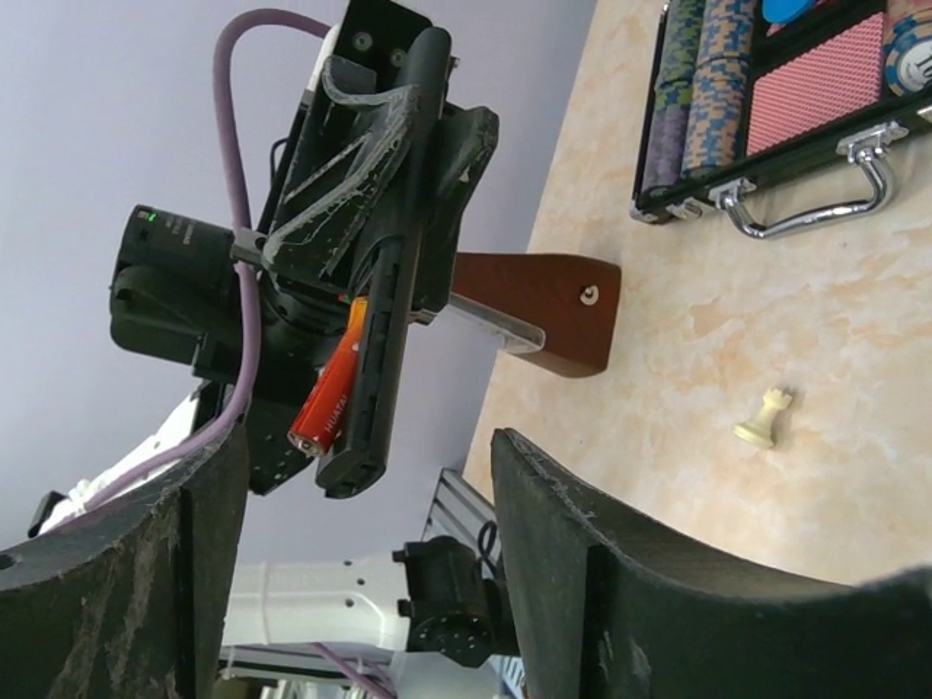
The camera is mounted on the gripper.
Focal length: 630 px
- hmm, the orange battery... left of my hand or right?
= left
